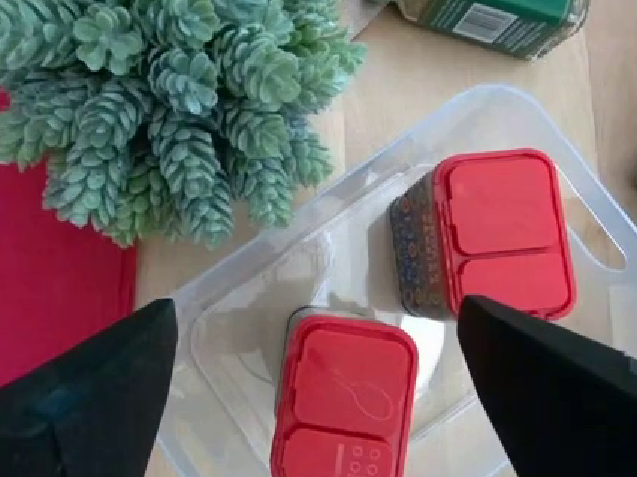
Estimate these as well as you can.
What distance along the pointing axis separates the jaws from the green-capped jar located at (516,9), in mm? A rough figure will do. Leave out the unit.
165
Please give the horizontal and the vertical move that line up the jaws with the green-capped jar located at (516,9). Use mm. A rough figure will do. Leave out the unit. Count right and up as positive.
(+110, +78)
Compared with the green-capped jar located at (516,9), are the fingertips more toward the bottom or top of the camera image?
bottom
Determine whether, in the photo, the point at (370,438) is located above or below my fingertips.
below
